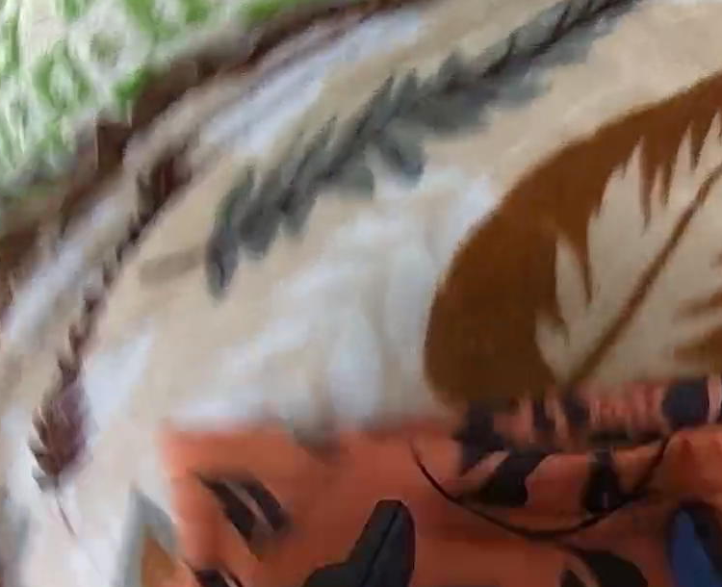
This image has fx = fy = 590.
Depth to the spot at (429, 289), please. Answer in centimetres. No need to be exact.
Approx. 18 centimeters
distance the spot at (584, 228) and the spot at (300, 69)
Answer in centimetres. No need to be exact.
Approx. 15 centimeters
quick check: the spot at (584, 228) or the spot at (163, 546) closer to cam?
The spot at (584, 228)
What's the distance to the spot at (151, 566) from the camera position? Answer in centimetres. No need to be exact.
Approx. 21 centimeters
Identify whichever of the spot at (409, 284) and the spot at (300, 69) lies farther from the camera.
The spot at (300, 69)
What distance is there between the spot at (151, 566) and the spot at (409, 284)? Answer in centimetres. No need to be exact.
Approx. 15 centimeters
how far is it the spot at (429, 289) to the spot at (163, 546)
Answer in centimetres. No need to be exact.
Approx. 14 centimeters
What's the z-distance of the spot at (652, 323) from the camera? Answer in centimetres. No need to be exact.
Approx. 14 centimeters
